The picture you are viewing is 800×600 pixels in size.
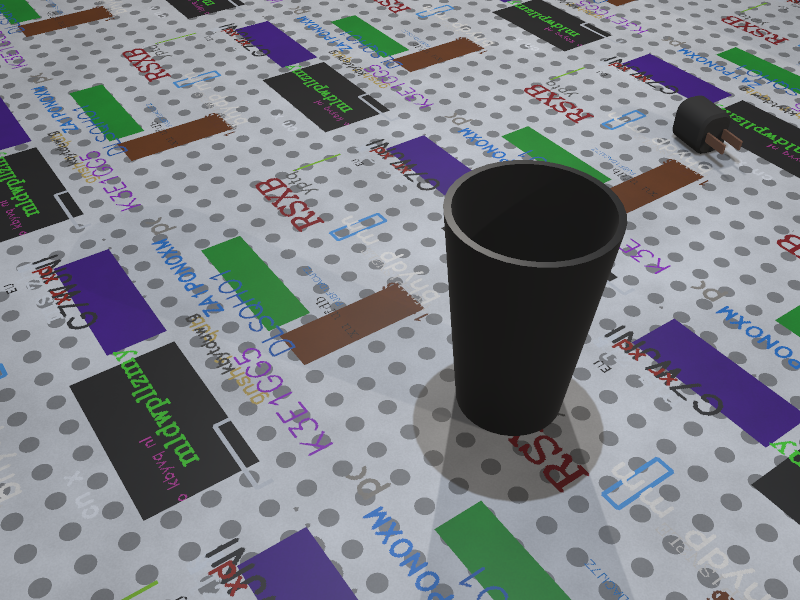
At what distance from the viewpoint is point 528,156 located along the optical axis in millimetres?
542

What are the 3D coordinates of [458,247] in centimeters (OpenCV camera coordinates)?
(2.1, -1.9, 31.2)

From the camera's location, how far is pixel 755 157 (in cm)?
54.4

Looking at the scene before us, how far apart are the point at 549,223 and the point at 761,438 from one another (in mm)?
134

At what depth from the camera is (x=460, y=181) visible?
33.5 cm

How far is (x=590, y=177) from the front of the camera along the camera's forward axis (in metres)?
0.338

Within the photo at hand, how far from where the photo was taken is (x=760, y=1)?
730mm

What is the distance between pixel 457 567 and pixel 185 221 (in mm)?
262

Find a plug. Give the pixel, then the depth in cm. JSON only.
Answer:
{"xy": [704, 126], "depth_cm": 52.9}

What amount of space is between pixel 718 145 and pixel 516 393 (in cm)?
26.7

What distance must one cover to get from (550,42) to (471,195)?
14.60 inches

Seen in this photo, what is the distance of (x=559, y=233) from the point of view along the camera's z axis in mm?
358

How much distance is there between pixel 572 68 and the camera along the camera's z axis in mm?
633

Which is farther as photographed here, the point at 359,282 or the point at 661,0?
the point at 661,0

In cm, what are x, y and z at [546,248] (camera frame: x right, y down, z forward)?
(6.3, -2.2, 36.5)

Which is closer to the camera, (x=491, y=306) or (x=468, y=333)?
(x=491, y=306)

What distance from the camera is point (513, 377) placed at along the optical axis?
34.2 centimetres

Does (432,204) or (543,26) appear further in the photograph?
(543,26)
